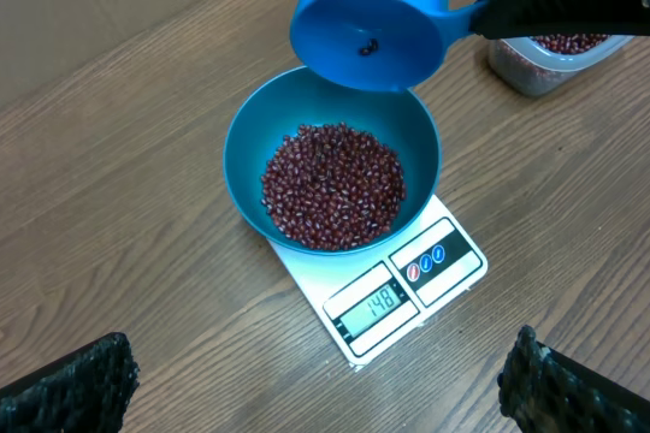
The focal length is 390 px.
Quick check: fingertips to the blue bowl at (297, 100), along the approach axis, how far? 0.290 metres
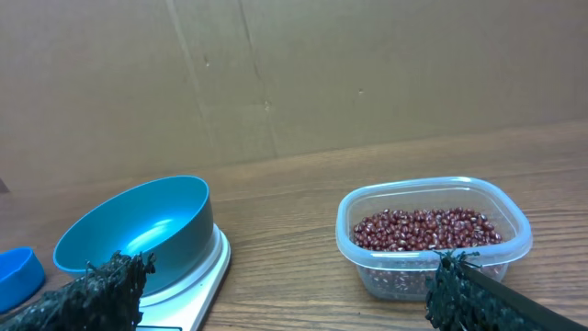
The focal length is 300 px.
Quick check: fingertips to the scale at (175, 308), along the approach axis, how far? 0.143 metres
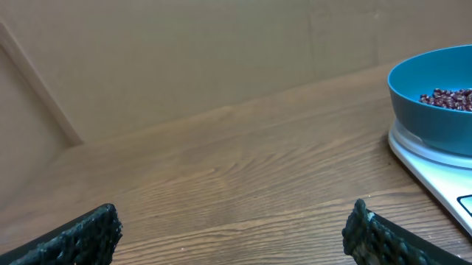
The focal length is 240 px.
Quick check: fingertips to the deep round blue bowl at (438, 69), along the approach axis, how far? 0.252 metres
